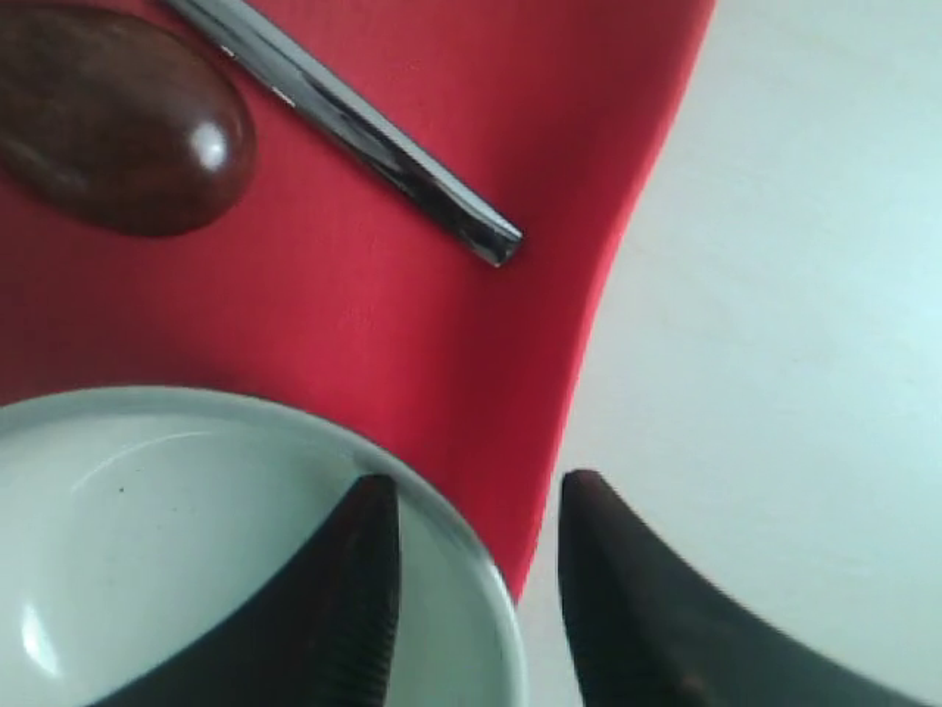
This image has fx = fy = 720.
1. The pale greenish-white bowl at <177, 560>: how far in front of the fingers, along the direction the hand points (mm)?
About 36 millimeters.
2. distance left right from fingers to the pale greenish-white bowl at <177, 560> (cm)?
6.7 centimeters left.
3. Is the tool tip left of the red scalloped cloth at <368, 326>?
No.
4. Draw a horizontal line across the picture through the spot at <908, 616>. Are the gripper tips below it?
No.
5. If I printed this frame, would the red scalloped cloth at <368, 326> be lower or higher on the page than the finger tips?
Higher.
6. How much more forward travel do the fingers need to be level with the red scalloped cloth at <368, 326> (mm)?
About 53 millimeters.
